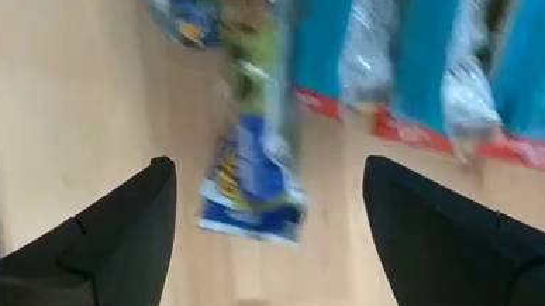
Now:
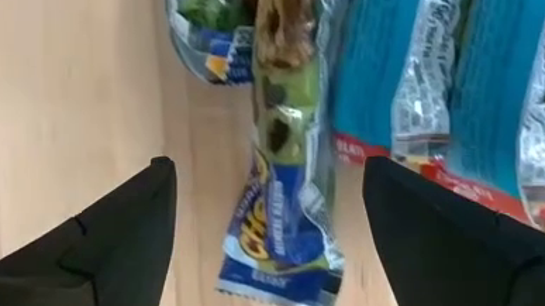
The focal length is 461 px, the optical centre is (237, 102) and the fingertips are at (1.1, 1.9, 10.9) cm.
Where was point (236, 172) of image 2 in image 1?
[211, 124]
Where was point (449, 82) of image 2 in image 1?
[391, 39]
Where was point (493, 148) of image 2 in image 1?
[426, 94]
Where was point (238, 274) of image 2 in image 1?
[217, 214]
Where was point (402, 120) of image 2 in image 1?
[349, 73]
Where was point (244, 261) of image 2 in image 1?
[221, 202]
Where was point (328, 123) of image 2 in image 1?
[290, 78]
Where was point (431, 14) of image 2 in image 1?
out of view
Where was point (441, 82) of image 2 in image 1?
[384, 40]
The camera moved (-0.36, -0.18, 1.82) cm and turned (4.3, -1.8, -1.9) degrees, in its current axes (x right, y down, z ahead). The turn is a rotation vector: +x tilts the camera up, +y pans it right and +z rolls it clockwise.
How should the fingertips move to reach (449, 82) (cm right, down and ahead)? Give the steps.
Same point in image 1: (391, 39)
Lens distortion: small
With the camera's turn undone = (391, 39) rotated by (-4.3, 1.8, 1.9) degrees = (408, 79)
Disparity in x = 408 - 449 = -41 px
Pixels from centre = 408 - 237 = 171 px
Depth = (focal length × move right - pixels from centre × move ahead) / disparity = (461 × (-0.36) - 171 × 1.82) / (-41) = (-165.96 - 311.22) / (-41) = -477.18 / (-41) = 11.6 cm
Right of the camera = (x - centre x) × depth / focal length = (449 - 237) × 11.6 / 461 = 5.3 cm
Down from the camera = (y - centre y) × depth / focal length = (82 - 102) × 11.6 / 461 = -0.5 cm
From the fingertips = (right, down, depth) - fingertips = (5.3, -0.5, 11.6) - (1.1, 1.9, 10.9) = (4.2, -2.4, 0.7) cm
Between the fingers? no
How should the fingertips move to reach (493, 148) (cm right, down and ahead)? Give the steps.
Same point in image 1: (426, 94)
Lens distortion: small
With the camera's turn undone = (426, 94) rotated by (-4.3, 1.8, 1.9) degrees = (443, 135)
Disparity in x = 443 - 493 = -50 px
Pixels from centre = 443 - 237 = 206 px
Depth = (focal length × move right - pixels from centre × move ahead) / disparity = (461 × (-0.36) - 206 × 1.82) / (-50) = (-165.96 - 374.92) / (-50) = -540.88 / (-50) = 10.8 cm
Right of the camera = (x - centre x) × depth / focal length = (493 - 237) × 10.8 / 461 = 6.0 cm
Down from the camera = (y - centre y) × depth / focal length = (148 - 102) × 10.8 / 461 = 1.1 cm
From the fingertips = (right, down, depth) - fingertips = (6.0, 1.1, 10.8) - (1.1, 1.9, 10.9) = (4.9, -0.8, -0.1) cm
Between the fingers? maybe
